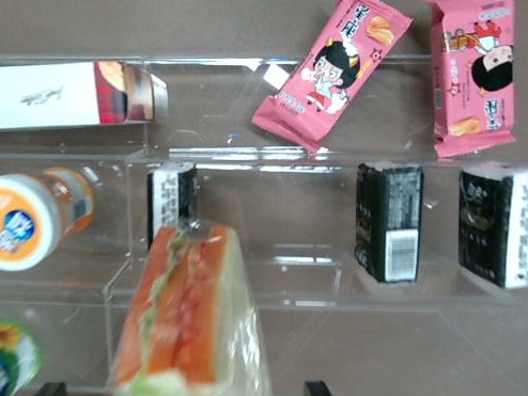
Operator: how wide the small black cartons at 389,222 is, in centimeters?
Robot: 4.5 cm
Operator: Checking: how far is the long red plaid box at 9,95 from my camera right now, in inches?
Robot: 10.8 in
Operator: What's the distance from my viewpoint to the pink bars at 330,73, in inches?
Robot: 11.9 in
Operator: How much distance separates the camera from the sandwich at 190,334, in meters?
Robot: 0.174 m
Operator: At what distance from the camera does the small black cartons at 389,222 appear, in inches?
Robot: 9.9 in
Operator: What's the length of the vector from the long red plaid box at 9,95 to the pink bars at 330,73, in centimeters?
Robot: 22.7 cm
